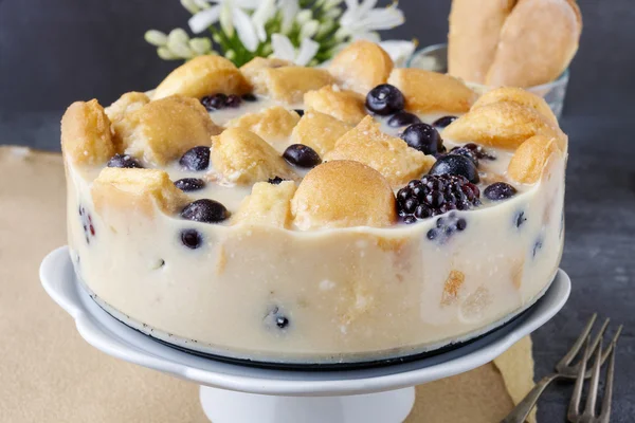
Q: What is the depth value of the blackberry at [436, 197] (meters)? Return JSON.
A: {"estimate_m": 0.48}
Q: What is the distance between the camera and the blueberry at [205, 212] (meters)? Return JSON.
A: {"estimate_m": 0.48}
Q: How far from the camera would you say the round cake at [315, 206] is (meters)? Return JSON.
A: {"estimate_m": 0.48}
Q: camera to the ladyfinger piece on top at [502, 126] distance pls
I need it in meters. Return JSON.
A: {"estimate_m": 0.54}
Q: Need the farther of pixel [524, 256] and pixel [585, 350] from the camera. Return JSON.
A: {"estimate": "pixel [585, 350]"}
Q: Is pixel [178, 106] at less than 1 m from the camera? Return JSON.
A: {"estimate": true}
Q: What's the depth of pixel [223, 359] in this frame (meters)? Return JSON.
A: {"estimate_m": 0.49}
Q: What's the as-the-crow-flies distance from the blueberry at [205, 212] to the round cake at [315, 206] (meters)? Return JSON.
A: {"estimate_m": 0.04}
